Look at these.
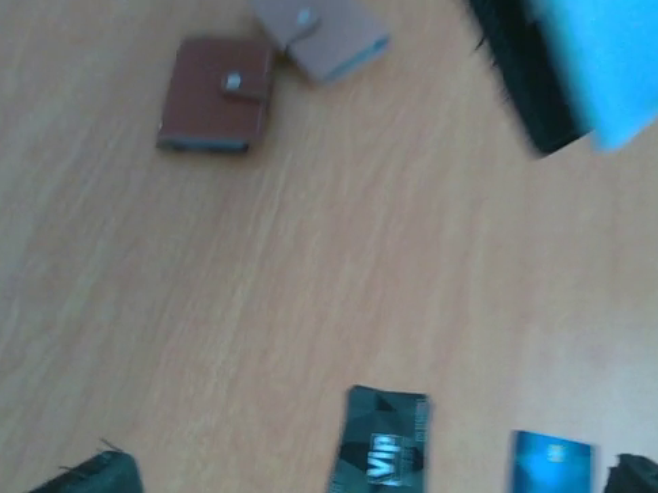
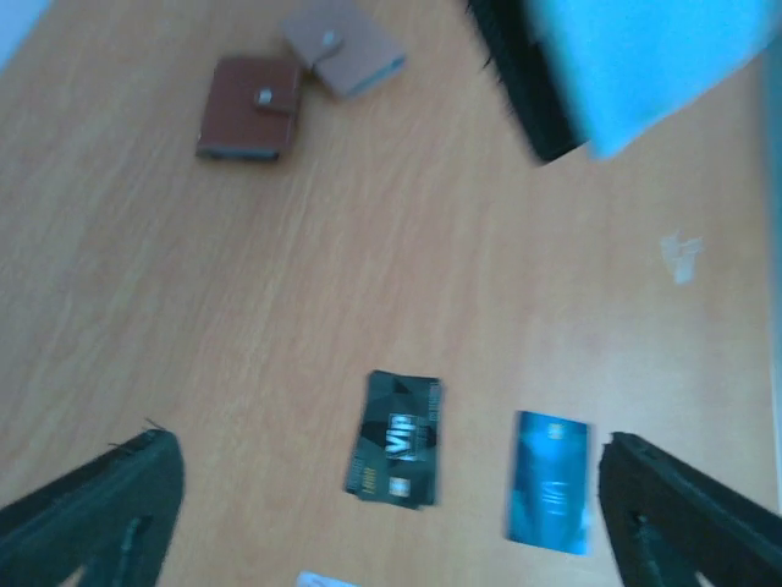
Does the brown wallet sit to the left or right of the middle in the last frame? left
